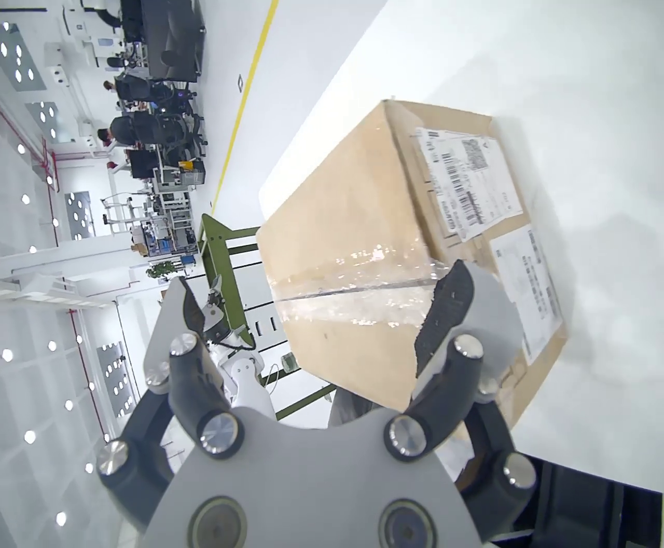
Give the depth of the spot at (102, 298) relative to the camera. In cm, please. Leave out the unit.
592.8
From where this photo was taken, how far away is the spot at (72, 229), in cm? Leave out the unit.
527.0
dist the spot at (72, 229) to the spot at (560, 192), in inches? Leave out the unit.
305.1
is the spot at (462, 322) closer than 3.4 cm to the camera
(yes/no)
No.
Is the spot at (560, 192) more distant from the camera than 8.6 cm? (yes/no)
Yes.
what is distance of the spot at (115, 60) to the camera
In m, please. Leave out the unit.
2.952
